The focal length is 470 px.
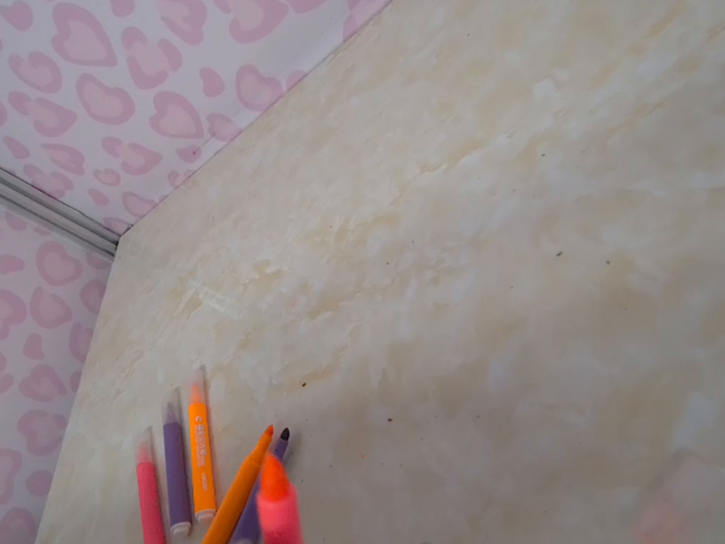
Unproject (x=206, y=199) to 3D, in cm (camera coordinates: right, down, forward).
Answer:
(-20.0, -8.4, 58.8)

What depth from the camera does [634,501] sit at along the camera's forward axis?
0.641ft

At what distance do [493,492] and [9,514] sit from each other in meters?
0.665

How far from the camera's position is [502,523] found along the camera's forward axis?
0.220 m

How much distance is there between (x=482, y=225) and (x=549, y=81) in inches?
3.83

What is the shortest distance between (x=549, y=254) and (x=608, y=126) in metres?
0.075

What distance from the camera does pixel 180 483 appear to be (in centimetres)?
36.6

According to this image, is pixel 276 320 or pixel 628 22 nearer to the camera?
pixel 628 22

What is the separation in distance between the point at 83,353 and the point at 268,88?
48.9 cm

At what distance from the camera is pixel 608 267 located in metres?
0.244

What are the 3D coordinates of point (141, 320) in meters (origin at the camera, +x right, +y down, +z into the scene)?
(-0.279, 0.058, 0.566)

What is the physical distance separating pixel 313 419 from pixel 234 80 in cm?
43.6

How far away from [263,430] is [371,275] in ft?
0.446

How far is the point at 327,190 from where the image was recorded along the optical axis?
16.80 inches

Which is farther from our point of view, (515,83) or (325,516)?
(515,83)

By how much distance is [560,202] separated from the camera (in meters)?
0.275

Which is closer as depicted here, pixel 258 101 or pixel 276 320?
pixel 276 320

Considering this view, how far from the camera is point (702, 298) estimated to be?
0.702 feet

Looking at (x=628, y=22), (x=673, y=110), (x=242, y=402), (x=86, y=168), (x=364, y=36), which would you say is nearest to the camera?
(x=673, y=110)

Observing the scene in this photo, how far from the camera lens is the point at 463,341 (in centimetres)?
27.5

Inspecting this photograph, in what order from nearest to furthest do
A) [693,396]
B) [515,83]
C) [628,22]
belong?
1. [693,396]
2. [628,22]
3. [515,83]

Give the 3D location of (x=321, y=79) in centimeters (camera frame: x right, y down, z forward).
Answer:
(-4.7, -19.2, 52.0)

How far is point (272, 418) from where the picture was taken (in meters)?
0.345
